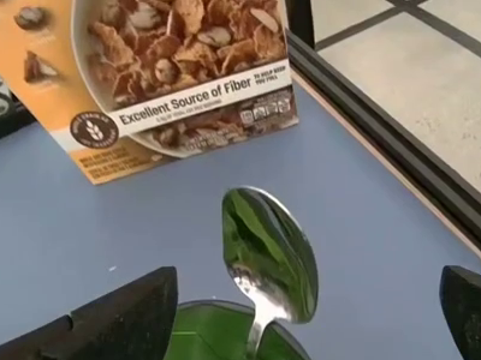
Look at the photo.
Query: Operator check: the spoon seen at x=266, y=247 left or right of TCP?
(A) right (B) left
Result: B
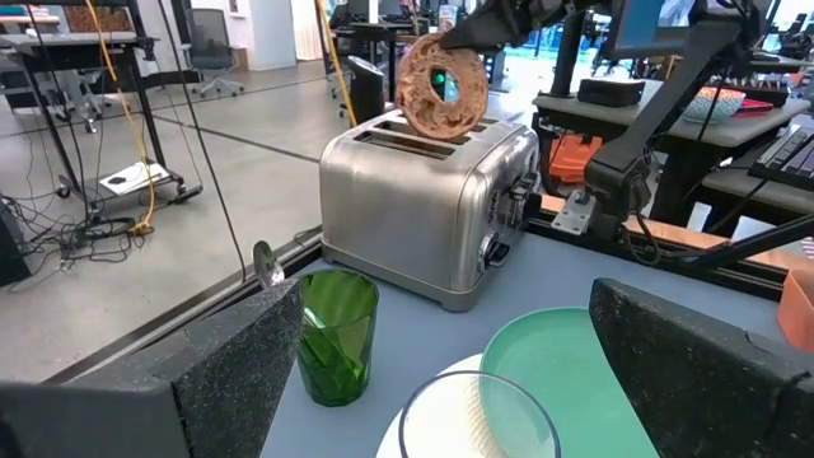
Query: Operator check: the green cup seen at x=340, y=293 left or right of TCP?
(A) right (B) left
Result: B
